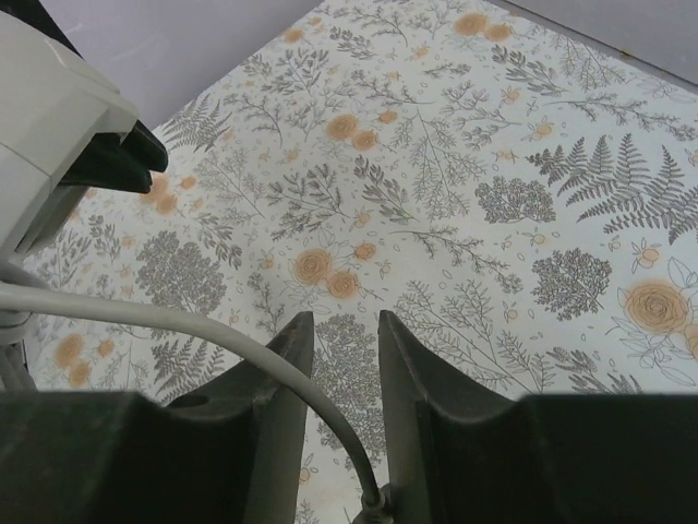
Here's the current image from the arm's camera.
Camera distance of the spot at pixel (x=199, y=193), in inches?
20.9
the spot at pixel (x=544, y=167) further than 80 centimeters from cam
No
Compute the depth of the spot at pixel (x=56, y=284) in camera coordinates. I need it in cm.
54.3
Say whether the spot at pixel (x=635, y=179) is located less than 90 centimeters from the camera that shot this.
Yes
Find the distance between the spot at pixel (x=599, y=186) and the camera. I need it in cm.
36.9
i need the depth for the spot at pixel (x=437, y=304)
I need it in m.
0.368
